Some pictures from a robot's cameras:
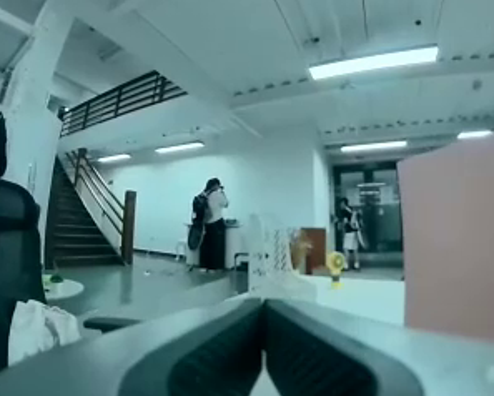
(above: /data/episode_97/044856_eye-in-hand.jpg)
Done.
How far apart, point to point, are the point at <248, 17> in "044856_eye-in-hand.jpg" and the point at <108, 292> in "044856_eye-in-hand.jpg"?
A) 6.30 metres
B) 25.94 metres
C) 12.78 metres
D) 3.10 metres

D

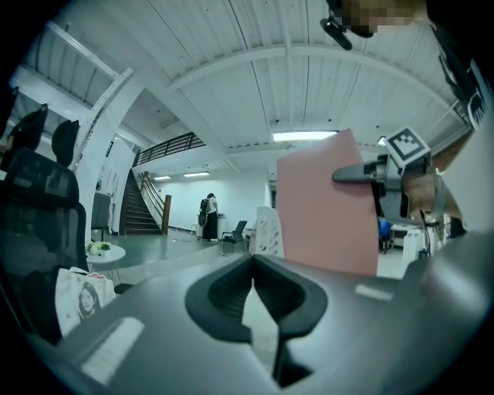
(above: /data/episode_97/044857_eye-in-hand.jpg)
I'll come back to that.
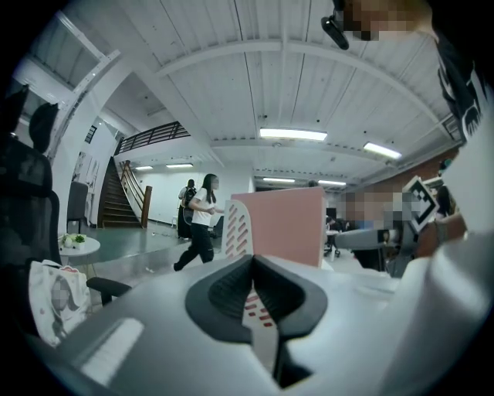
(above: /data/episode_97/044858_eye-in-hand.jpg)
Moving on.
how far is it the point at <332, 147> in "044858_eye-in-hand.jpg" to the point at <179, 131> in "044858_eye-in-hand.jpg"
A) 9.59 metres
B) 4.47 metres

B

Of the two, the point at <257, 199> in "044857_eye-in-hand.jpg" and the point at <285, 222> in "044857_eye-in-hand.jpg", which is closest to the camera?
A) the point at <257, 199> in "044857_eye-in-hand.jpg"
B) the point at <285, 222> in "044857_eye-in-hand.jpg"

B

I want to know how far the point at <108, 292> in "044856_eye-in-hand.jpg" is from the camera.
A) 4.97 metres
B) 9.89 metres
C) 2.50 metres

C

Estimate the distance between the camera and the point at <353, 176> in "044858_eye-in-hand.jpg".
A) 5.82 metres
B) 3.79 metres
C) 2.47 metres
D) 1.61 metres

B

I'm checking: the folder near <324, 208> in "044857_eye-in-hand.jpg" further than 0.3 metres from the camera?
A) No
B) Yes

A

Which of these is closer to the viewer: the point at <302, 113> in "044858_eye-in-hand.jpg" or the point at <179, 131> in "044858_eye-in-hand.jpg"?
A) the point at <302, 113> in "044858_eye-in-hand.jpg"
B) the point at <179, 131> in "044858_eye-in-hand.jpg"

A

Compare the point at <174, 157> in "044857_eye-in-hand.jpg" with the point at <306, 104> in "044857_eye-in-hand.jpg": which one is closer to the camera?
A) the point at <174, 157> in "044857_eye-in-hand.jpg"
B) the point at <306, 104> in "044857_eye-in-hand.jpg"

B

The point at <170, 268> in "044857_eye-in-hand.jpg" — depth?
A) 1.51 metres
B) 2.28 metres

A

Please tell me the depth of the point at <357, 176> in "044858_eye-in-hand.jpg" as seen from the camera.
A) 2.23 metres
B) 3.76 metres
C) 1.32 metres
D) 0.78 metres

B

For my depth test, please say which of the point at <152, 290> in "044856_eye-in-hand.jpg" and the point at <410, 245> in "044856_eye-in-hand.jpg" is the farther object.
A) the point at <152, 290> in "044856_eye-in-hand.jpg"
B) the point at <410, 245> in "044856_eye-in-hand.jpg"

A

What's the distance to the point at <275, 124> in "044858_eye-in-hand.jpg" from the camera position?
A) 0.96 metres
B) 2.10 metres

B

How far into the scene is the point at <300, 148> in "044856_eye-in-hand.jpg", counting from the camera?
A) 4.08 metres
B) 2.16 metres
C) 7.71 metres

A

